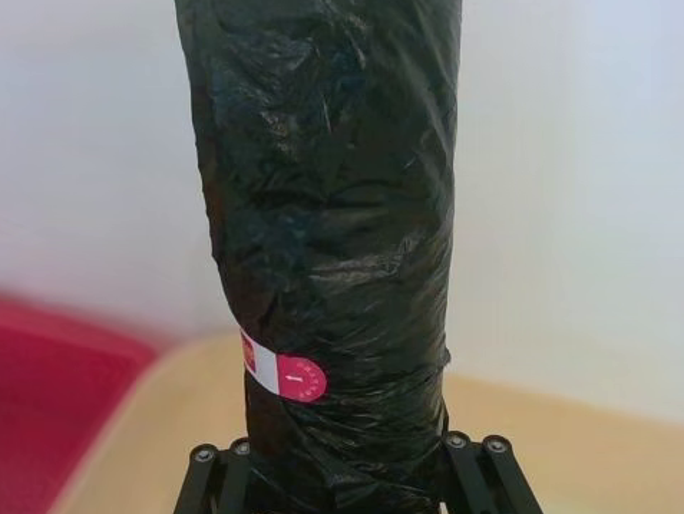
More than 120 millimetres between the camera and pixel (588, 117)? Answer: Yes
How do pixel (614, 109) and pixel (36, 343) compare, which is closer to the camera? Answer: pixel (614, 109)
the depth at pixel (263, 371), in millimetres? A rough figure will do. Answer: 113
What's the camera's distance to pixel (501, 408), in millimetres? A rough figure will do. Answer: 270
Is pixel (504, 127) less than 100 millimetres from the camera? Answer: No
